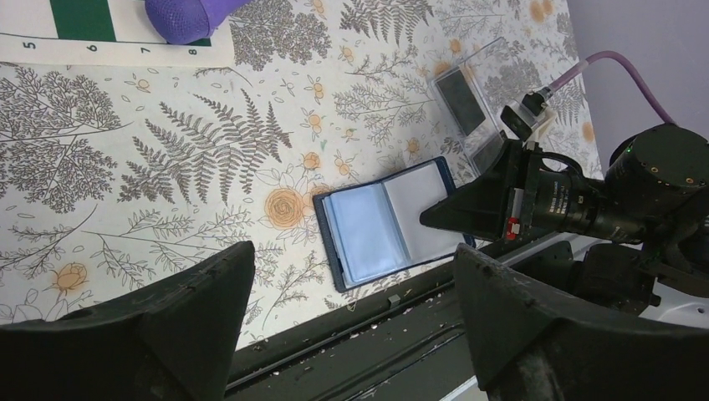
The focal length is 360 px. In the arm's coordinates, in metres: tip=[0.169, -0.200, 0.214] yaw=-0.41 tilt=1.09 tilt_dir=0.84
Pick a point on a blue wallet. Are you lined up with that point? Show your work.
Blue wallet: pixel (377, 240)
Spot straight below the gripper: (233, 248)
Offset right in the picture ≈ 0.147 m
Offset up in the picture ≈ 0.010 m
Picture right, in the arm's axes = (cos(yaw), sin(yaw)) = (cos(-0.41), sin(-0.41)) = (0.917, -0.399)
Picture up, in the arm's axes = (-sin(yaw), cos(yaw)) = (0.399, 0.917)
Move = offset right × picture right + offset up × picture up = 0.147 × (0.917, -0.399) + 0.010 × (0.399, 0.917) = (0.139, -0.049) m
Goal = tip + move = (0.169, -0.200) + (0.139, -0.049) = (0.308, -0.249) m
Length of the move = √(0.139² + (-0.049)²) = 0.147 m
Lined up (within 0.02 m)? 0.147 ≥ 0.02, so no
